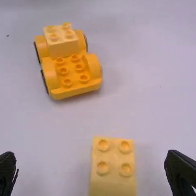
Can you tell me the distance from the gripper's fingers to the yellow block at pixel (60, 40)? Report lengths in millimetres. Around 128 mm, I'd say.
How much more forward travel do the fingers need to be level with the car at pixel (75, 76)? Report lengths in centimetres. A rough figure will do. Around 9 cm forward.
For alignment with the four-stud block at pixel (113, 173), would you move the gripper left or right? Looks like right.
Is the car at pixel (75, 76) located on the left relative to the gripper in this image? yes
